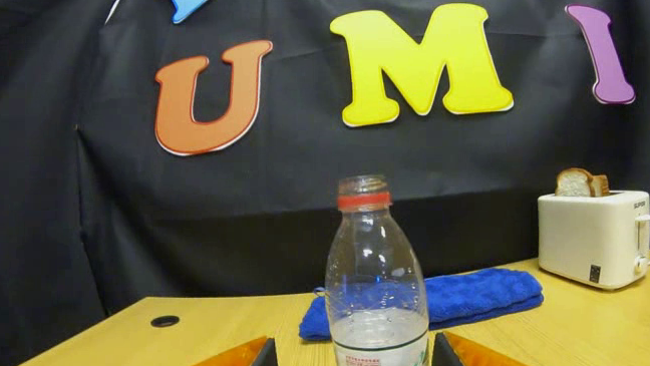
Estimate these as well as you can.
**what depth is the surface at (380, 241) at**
About 0.155 meters

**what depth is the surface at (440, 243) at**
About 0.544 meters

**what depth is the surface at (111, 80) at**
About 0.649 meters

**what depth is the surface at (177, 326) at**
About 0.414 meters

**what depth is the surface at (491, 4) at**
About 0.542 meters

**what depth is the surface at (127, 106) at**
About 0.642 meters

